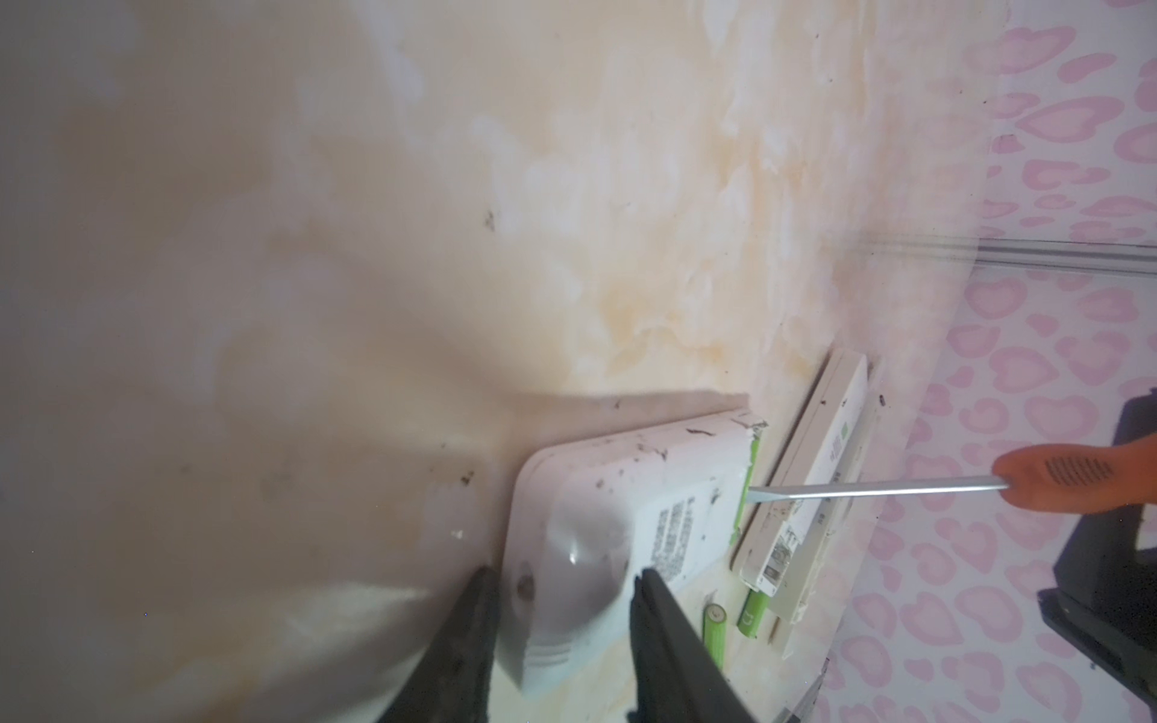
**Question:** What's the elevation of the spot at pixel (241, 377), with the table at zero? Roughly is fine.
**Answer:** around 0 in

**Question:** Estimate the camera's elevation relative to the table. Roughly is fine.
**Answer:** around 3 in

